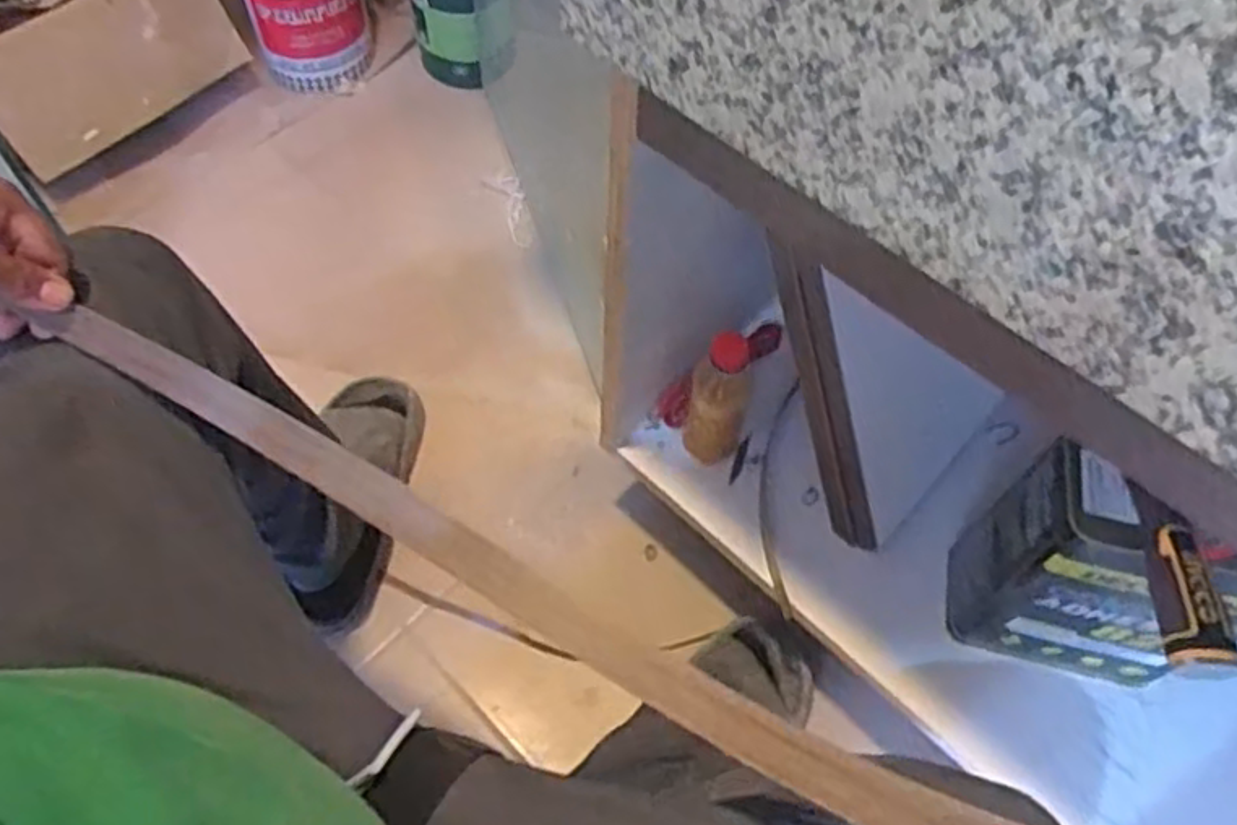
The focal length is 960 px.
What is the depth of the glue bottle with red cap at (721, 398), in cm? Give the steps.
Edge pixels: (730, 330), (707, 465)
Physical span ~ 12.0 cm
Span in pixels = sqrt((730 - 707)**2 + (465 - 330)**2) = 137 px
Depth = focal length * physical span / span in pixels = 960 * 12.0 / 137 = 84.1 cm
